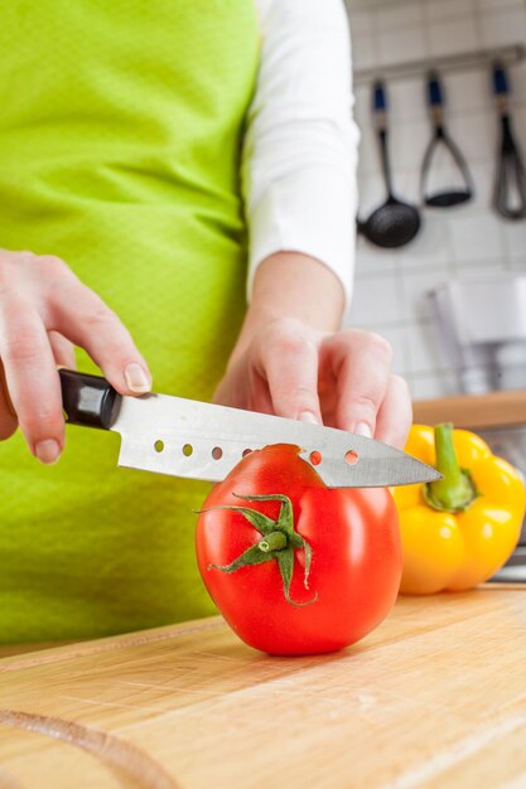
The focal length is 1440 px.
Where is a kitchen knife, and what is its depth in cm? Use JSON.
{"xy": [226, 436], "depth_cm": 64.3}
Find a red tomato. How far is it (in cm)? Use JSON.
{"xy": [321, 533], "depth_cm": 60.9}
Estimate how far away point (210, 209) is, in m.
0.840
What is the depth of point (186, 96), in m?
0.827
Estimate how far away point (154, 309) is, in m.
0.807
